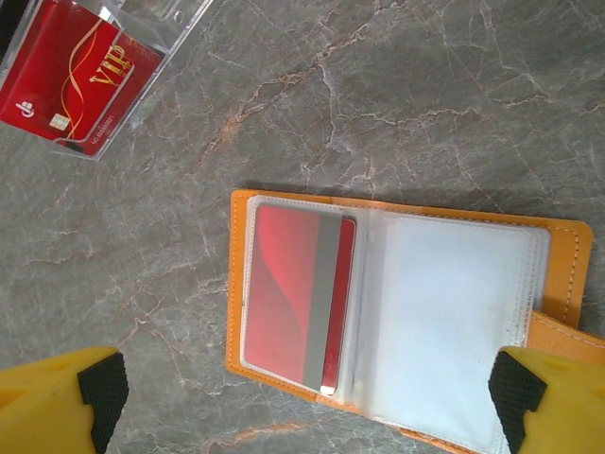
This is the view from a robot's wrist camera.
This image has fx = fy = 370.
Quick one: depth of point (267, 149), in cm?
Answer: Depth: 19.4 cm.
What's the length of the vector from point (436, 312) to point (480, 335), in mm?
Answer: Roughly 18 mm in a straight line.
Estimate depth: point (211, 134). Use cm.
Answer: 21.1 cm or so.
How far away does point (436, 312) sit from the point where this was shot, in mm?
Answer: Its depth is about 149 mm.
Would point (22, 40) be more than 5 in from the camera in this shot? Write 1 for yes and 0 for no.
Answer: 1
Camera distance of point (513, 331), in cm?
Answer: The camera is 13.6 cm from point (513, 331).
